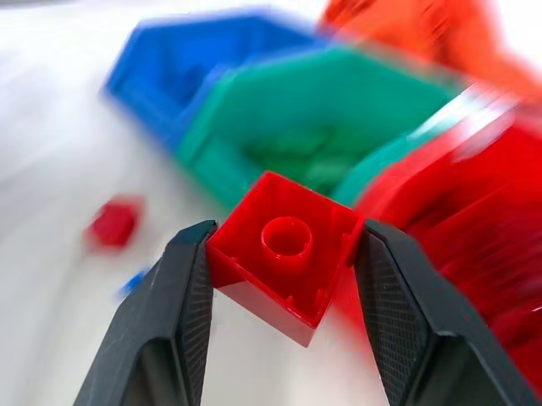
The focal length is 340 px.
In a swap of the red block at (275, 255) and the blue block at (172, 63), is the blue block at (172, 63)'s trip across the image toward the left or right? right
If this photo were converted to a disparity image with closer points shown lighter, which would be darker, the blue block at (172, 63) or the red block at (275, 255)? the blue block
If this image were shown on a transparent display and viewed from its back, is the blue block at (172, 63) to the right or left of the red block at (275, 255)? right
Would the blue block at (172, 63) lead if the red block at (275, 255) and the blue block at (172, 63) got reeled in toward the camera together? no
